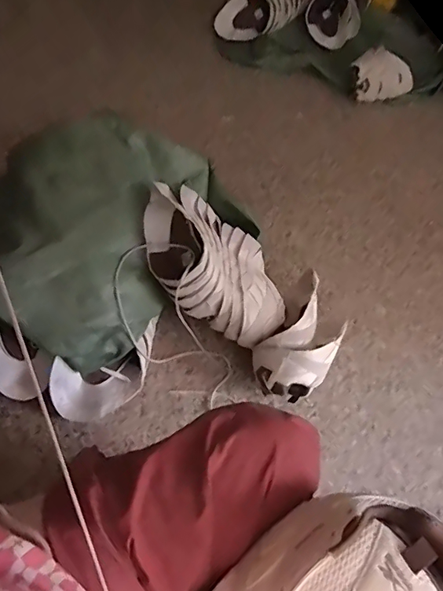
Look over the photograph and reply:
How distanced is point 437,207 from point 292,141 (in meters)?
0.44

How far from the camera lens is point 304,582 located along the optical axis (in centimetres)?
33.2

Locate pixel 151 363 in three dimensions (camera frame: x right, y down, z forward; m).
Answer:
(-0.139, 0.134, 0.906)

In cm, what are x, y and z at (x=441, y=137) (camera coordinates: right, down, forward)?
(65.4, -46.9, 136.6)

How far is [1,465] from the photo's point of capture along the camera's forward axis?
805mm

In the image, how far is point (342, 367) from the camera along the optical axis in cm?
93.8

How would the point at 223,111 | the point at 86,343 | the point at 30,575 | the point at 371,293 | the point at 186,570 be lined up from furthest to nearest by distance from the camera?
1. the point at 223,111
2. the point at 371,293
3. the point at 86,343
4. the point at 186,570
5. the point at 30,575

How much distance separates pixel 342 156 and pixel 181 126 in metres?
0.46

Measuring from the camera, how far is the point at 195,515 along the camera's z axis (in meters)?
0.38

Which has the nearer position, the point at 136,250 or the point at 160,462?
the point at 160,462

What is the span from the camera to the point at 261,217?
1.14 m

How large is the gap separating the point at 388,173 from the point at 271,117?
391 millimetres

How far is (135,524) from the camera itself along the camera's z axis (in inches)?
14.58

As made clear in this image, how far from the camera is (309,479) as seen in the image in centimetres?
42.8

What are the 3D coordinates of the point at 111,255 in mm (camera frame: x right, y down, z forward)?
(-198, -72, 828)

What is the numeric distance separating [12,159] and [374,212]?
85.9 cm

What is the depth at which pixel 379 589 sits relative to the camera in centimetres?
32.1

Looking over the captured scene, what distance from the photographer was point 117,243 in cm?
84.4

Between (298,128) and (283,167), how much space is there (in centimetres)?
18.4

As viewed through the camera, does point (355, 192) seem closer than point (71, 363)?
No

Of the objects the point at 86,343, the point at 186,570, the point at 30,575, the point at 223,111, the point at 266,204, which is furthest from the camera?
the point at 223,111

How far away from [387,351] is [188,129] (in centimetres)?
78.7

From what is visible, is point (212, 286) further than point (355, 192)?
No
